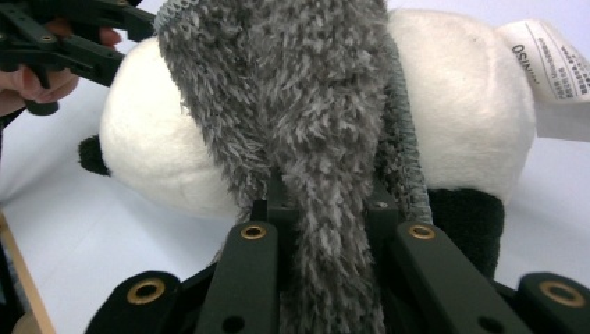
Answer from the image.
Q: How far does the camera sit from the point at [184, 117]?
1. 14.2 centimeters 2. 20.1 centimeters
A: 1
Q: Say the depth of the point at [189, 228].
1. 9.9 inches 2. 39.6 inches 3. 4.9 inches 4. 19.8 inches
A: 1
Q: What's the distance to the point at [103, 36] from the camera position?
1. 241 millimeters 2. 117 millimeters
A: 1
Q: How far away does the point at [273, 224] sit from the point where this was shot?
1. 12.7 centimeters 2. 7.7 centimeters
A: 2
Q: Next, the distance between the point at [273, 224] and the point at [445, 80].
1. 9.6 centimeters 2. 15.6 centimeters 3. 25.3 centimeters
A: 1
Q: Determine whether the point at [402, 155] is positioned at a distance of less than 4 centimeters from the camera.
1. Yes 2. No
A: 2
